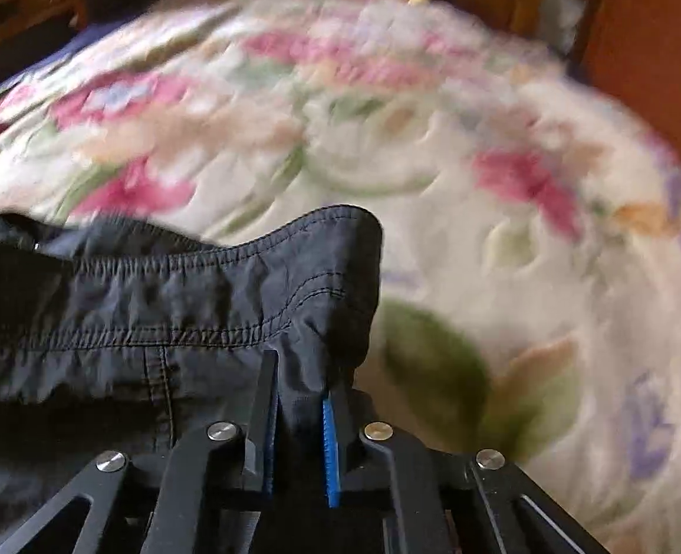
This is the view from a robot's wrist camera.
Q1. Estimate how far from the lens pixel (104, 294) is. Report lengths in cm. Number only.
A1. 17.5

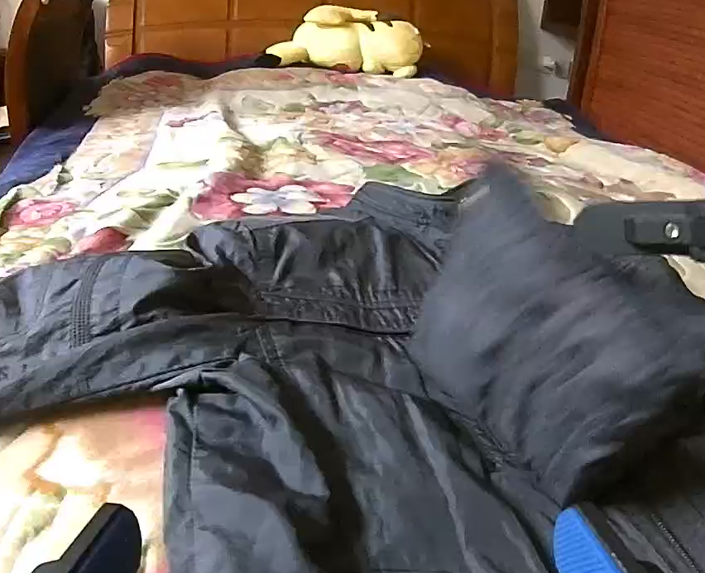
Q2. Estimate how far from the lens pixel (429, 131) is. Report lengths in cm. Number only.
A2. 107.6

